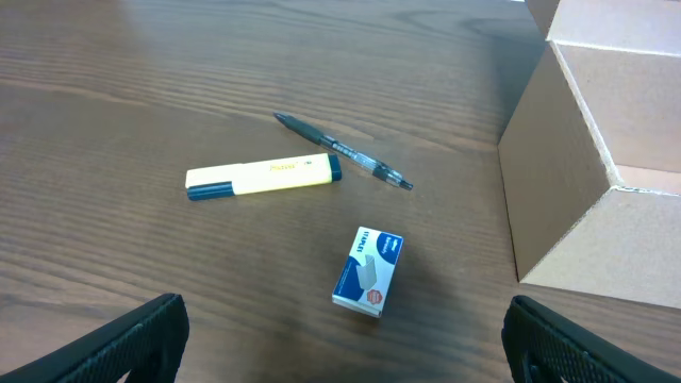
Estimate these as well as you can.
Does the highlighter at (296,171) stretch wider than 0.95 centimetres? Write 1 for yes and 0 for no.
1

How far away from the viewer does the pen at (379,169) sit? In centimeters, please. Roughly is fine. Say it as you would aloud.
Twenty-eight centimetres

How big is the highlighter at (296,171) along its longest side? In centimeters, please. Roughly is fine. Say it as you would aloud.
Twelve centimetres

